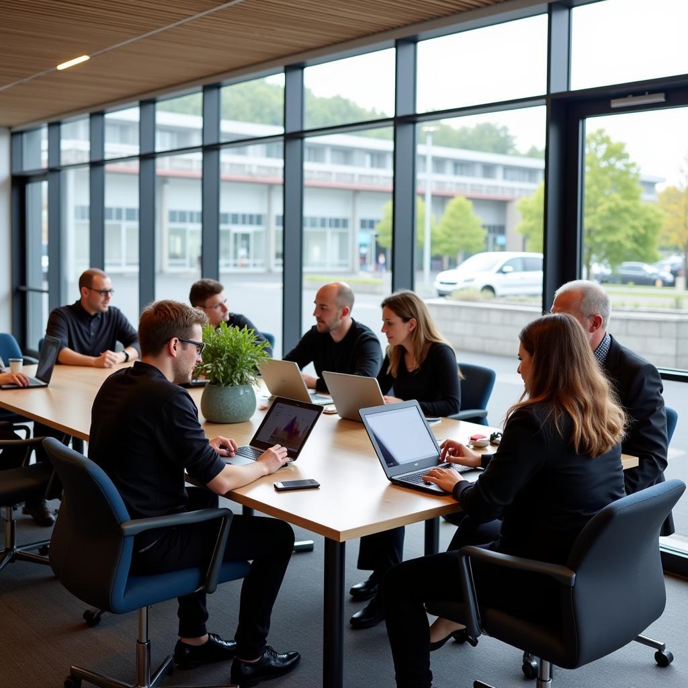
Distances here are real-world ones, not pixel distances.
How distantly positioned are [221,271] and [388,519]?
5.33 m

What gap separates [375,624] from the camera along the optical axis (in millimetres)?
3553

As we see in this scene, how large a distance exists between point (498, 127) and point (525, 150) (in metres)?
0.28

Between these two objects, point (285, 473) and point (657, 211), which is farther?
point (657, 211)

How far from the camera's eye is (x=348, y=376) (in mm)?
3729

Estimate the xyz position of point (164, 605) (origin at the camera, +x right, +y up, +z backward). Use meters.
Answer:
(-0.78, -1.14, -3.74)

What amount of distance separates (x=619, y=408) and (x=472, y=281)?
10.4ft

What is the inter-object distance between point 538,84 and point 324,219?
7.90ft

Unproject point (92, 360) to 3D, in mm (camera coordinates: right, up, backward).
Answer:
(-1624, -106, -5512)

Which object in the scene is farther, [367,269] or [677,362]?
[367,269]

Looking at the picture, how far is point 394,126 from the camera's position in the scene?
18.4 feet

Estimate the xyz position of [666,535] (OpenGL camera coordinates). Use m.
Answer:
(1.24, -0.74, -3.29)

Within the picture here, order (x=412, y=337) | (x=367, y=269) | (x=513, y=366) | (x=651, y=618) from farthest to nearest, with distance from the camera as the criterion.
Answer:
(x=367, y=269) > (x=513, y=366) > (x=412, y=337) > (x=651, y=618)

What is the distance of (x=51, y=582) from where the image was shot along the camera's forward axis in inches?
157

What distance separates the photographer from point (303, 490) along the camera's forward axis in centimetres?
280

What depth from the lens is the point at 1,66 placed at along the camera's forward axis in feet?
21.6

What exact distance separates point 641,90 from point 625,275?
947 mm

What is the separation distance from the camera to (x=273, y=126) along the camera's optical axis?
21.9ft

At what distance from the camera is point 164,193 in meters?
8.32

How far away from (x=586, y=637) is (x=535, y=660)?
39.1 inches

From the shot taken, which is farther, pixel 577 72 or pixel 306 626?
pixel 577 72

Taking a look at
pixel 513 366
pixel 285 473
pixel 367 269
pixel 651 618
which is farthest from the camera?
pixel 367 269

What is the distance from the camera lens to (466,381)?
4.63 metres
